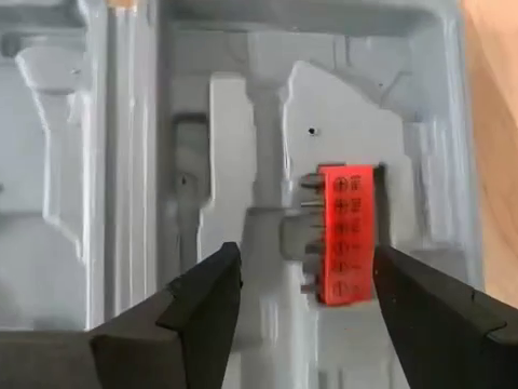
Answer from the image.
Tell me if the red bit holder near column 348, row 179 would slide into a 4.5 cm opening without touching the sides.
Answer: Yes.
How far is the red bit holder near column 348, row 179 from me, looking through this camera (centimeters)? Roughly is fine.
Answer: 12 cm.
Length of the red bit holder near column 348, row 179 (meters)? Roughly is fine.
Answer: 0.05 m.
